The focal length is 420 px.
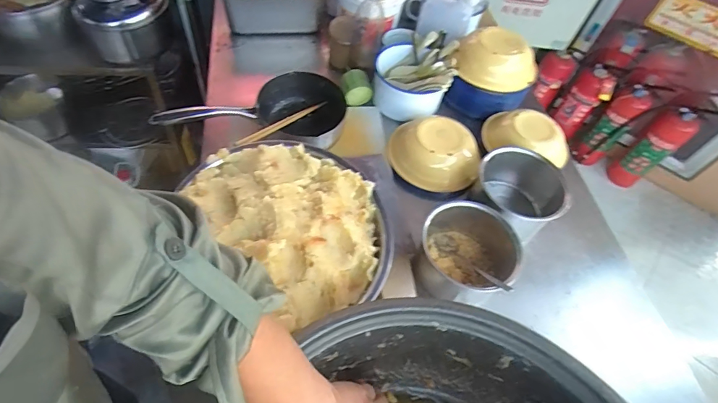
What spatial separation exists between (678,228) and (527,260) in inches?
55.99

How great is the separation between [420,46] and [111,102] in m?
1.041

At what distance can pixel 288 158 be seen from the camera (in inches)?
26.60

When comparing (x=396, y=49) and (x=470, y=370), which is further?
(x=396, y=49)

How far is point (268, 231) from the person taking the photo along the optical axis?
0.584 meters

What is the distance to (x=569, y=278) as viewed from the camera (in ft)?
2.639

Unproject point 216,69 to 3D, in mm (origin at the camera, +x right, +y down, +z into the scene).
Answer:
(-354, -325, 989)

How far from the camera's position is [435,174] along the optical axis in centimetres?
84.4

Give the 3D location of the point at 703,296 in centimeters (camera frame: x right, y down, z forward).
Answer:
(134.7, 36.9, 179.3)

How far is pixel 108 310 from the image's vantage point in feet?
0.764

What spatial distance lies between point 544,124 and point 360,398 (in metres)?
0.645

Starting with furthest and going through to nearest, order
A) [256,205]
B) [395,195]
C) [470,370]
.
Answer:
[395,195]
[256,205]
[470,370]

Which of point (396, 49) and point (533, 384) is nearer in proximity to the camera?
point (533, 384)

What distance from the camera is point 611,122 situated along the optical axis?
5.954ft

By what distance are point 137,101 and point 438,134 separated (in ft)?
3.475

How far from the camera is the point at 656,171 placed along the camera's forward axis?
193.0 centimetres

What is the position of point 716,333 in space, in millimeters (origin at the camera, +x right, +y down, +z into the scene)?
(1351, 500, 1744)

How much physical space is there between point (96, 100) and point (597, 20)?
1.827 metres

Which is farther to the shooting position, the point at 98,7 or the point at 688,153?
the point at 688,153

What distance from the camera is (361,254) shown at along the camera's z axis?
1.970ft

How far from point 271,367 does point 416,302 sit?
20.1 centimetres

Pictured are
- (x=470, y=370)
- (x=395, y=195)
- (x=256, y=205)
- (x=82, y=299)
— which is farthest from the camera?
(x=395, y=195)

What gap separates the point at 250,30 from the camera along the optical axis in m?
1.024
